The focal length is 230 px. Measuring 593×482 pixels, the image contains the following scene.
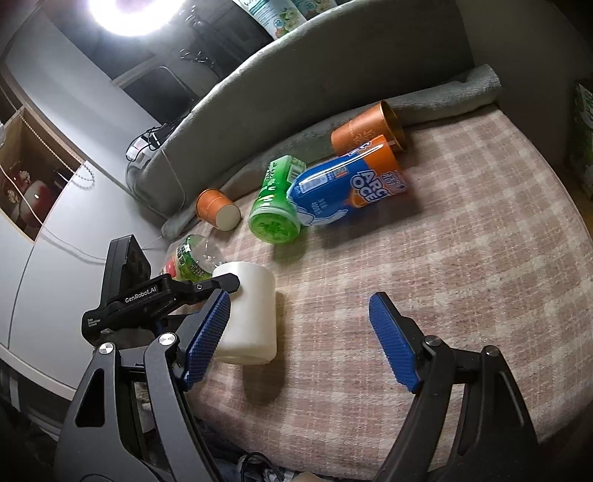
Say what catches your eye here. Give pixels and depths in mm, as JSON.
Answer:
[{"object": "cup", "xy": [252, 315], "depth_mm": 194}, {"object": "grey padded backrest", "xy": [333, 74], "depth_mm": 269}]

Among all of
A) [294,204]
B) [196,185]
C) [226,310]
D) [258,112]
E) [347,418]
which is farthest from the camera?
[196,185]

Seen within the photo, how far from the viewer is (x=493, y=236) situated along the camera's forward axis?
142 mm

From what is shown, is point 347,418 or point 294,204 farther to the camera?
point 294,204

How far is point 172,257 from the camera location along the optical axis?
31.7 cm

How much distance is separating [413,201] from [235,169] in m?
0.345

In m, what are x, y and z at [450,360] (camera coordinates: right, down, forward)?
(0.053, 0.044, 0.058)

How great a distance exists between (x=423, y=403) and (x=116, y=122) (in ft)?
3.015

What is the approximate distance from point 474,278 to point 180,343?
19.8 centimetres

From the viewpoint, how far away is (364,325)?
0.180 m

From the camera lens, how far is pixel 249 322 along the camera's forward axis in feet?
0.620

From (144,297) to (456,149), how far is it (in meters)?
0.348

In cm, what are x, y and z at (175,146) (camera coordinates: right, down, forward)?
(-26.0, -18.7, 41.0)

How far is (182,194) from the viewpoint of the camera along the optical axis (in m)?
0.538

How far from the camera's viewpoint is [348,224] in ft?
0.839

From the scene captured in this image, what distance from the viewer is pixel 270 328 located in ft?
0.661

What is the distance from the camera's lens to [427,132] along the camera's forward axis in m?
0.248

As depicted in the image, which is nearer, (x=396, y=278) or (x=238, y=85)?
(x=396, y=278)
